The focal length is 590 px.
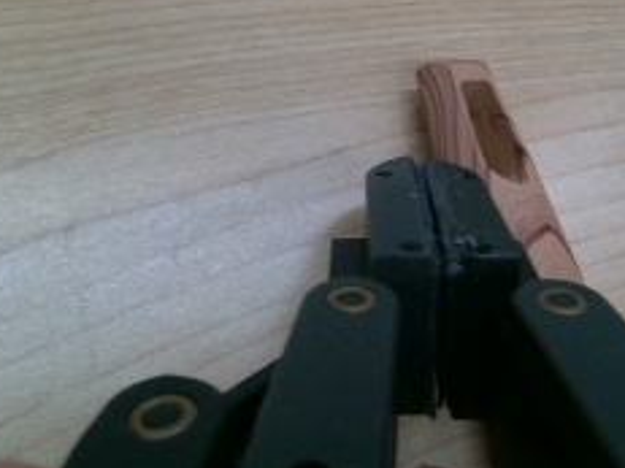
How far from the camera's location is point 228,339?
0.10 meters

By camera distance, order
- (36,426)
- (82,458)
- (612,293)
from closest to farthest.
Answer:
(82,458)
(36,426)
(612,293)

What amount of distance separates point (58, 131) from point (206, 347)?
4.6 cm

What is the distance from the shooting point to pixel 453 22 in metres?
0.13

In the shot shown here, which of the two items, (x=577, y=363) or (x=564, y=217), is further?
(x=564, y=217)

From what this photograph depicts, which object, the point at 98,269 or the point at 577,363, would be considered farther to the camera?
the point at 98,269

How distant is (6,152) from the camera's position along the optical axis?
10.4 cm

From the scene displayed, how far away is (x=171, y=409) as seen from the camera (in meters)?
0.06

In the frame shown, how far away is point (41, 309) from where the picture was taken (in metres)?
0.10

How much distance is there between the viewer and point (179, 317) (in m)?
0.10

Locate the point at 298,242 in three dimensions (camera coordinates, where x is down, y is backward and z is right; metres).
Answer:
(0.001, -0.109, -0.002)

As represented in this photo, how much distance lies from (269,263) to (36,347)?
0.128 feet

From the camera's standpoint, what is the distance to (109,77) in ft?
0.36

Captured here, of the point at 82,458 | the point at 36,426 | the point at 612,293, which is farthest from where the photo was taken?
the point at 612,293

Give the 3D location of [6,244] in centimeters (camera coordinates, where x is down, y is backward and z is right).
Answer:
(0.2, -10.0, -5.0)

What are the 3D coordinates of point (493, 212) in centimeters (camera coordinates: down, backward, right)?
(-0.3, -8.4, 2.7)

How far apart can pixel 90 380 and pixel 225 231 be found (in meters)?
0.03

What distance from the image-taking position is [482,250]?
78 millimetres

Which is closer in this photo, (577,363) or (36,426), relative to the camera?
(577,363)

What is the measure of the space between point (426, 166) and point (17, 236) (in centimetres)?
6.8

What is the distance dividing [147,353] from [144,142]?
0.04 metres

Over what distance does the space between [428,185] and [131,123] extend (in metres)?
0.06

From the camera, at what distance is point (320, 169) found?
0.372 feet
